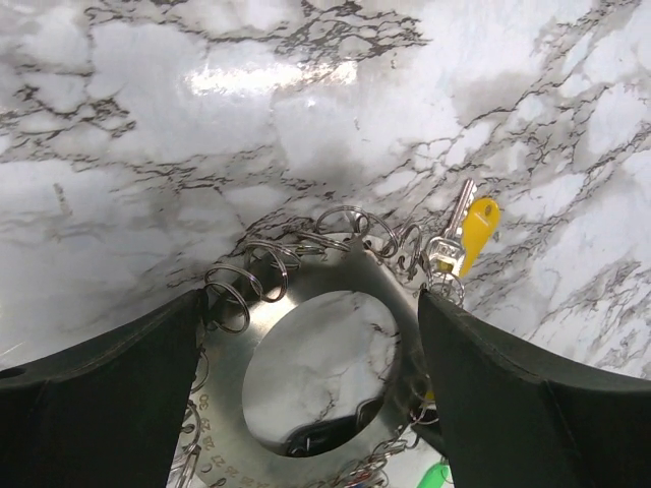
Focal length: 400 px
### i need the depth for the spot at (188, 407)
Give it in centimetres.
Roughly 16 cm

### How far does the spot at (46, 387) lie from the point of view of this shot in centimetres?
Roughly 7 cm

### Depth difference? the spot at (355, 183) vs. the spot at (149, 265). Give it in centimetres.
Roughly 3 cm

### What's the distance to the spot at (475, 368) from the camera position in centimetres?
Roughly 9 cm

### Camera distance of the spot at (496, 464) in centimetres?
Roughly 8 cm

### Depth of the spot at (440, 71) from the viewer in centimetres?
Roughly 18 cm

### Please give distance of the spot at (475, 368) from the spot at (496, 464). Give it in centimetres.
Roughly 2 cm

